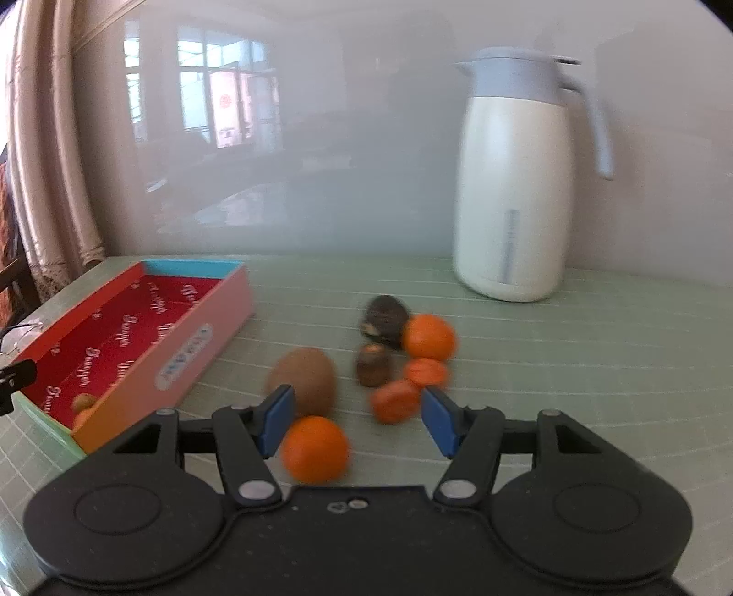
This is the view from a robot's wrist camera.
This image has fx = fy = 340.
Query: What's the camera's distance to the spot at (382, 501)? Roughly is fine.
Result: 55 millimetres
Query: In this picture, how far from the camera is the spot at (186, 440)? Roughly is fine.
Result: 81 millimetres
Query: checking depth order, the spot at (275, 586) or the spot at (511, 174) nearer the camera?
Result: the spot at (275, 586)
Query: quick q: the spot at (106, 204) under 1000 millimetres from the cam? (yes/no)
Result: yes
